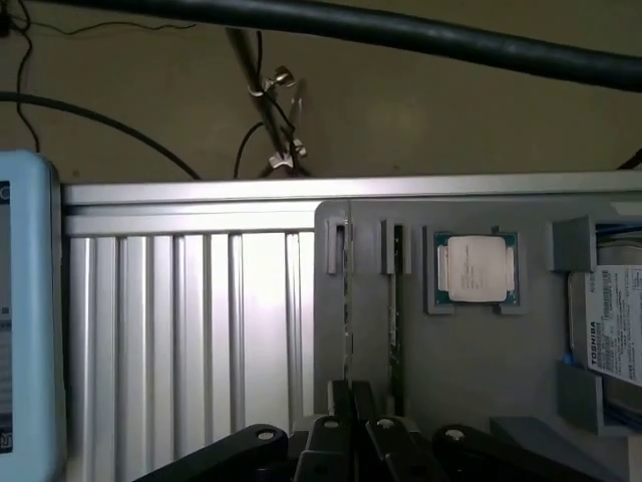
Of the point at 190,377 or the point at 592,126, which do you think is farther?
the point at 592,126

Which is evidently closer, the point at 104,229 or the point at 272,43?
the point at 104,229

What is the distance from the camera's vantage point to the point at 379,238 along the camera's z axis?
0.266 metres

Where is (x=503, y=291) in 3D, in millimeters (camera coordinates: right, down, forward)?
(117, 29, 251)

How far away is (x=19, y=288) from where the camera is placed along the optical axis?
23.7 centimetres

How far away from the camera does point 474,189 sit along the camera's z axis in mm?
277

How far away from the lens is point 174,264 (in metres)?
0.276

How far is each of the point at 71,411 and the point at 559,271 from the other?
343 millimetres

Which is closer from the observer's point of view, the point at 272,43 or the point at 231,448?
the point at 231,448

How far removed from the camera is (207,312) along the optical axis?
0.900 ft

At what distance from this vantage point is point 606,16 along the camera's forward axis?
1.165 m

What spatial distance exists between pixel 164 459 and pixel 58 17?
1394 mm

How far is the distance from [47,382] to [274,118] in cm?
41.6

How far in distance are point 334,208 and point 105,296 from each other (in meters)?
0.170

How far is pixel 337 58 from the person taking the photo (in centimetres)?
115.4

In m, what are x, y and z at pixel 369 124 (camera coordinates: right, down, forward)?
(0.142, -0.350, 1.136)

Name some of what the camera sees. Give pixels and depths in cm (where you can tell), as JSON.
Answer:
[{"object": "processor chip", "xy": [477, 269], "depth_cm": 25.2}, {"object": "ram", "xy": [348, 300]}, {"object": "tray", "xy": [482, 372], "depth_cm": 26.0}]

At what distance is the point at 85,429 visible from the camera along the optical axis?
0.873 ft
